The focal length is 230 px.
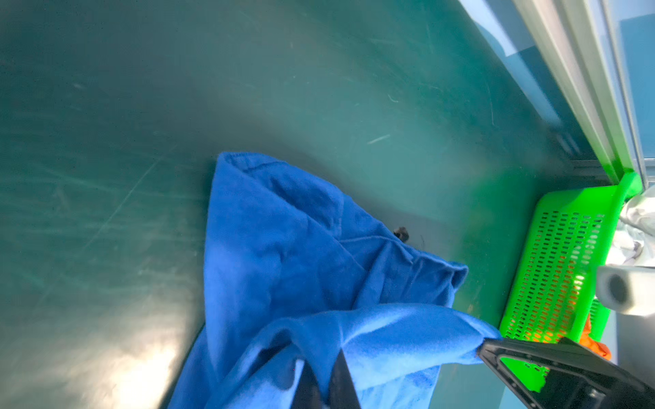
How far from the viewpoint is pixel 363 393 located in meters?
0.182

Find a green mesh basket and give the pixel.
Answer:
[552,255]

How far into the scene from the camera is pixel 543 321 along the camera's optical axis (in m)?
0.359

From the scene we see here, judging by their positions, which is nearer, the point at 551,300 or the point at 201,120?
the point at 201,120

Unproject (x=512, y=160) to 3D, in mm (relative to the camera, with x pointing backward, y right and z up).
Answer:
(-328, 268, 65)

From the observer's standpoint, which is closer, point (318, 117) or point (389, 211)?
point (318, 117)

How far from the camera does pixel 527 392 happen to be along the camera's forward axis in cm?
18.7

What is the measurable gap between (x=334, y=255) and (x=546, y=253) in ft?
1.339

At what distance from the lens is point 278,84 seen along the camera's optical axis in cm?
14.3

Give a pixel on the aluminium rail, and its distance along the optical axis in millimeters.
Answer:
(581, 88), 259 millimeters

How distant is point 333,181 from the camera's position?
176 mm

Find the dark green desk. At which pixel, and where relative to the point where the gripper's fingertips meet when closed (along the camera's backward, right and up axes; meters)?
[106, 141], offset (-0.013, -0.102, 0.080)

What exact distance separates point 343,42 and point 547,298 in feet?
1.524

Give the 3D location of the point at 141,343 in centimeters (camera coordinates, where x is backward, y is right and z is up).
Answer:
(-13.0, -10.4, -7.1)

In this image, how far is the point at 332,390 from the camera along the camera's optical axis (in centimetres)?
6.8

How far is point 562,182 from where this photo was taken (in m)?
0.458

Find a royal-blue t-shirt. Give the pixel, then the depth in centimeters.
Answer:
(283, 255), 15.6 centimeters

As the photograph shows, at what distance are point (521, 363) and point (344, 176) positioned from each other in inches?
7.91

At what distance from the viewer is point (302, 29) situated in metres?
0.144

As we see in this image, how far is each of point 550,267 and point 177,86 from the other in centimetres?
52.6

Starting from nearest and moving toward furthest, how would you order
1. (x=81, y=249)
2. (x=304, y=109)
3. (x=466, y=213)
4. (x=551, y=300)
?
(x=81, y=249) < (x=304, y=109) < (x=466, y=213) < (x=551, y=300)
